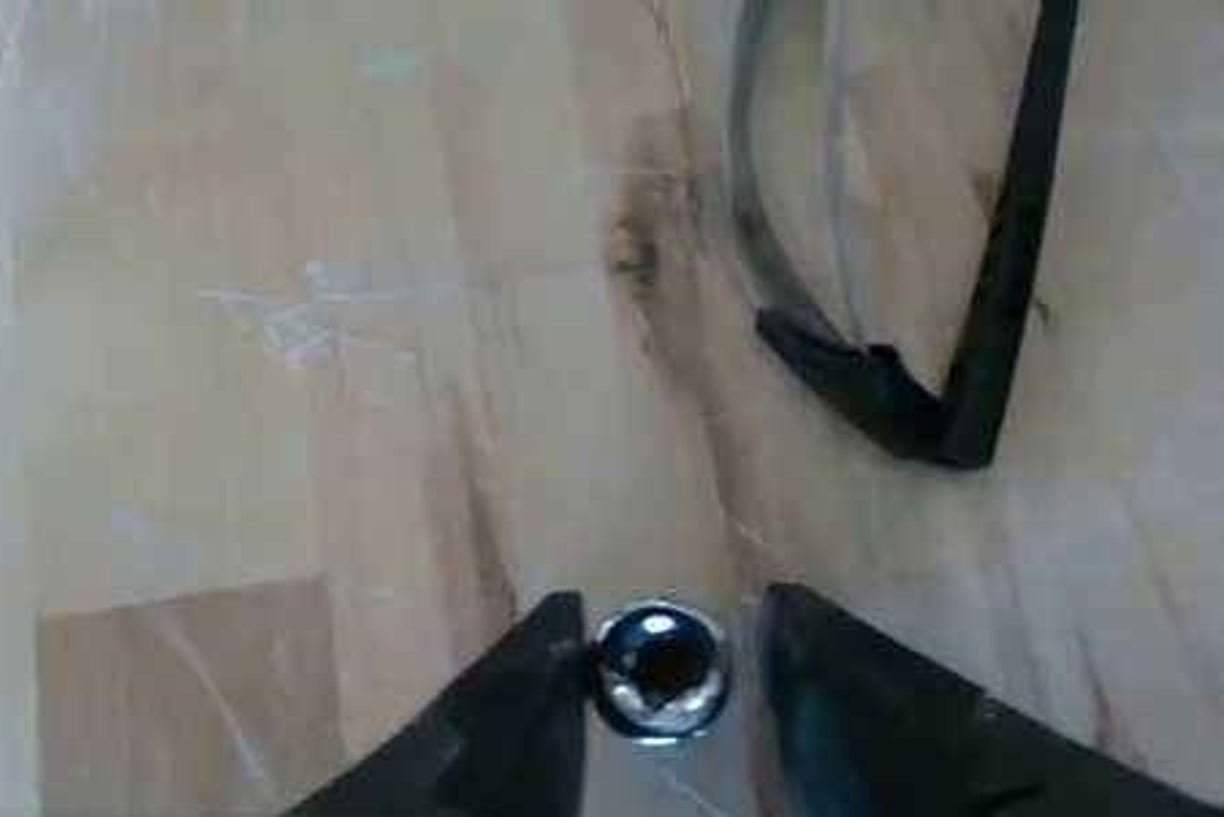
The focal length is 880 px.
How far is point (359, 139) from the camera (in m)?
0.13
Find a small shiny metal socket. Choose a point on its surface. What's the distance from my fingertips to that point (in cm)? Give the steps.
Where the fingertips would meet: at (670, 632), depth ≈ 10.9 cm
Small shiny metal socket: at (658, 655), depth ≈ 9.5 cm
Forward = object depth − fingertip depth = 9.5 − 10.9 = -1.4 cm
Right of the fingertips ≈ -0.3 cm
Down from the fingertips ≈ 0.0 cm
Straight-line distance = √(forward² + right² + down²) = √((-1.4)² + (-0.3)² + 0.0²) = 1.4 cm
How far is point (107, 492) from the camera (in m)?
0.12
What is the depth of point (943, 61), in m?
0.12
